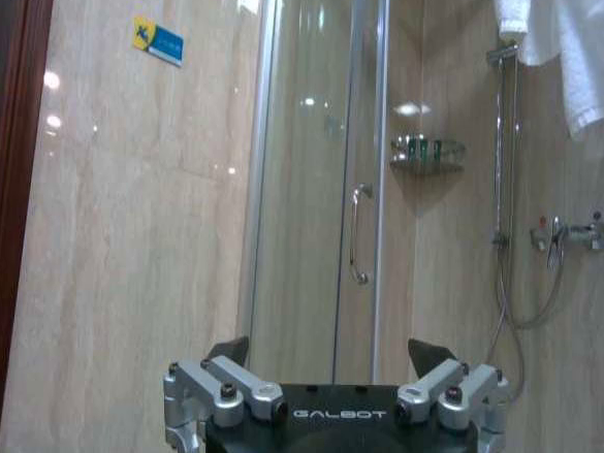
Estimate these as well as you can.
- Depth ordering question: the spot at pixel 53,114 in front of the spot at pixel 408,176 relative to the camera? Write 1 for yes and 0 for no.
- 1
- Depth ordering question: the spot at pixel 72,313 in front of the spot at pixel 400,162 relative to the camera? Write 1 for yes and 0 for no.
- 1
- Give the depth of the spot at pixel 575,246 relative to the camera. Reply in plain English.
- It's about 1.062 metres away.
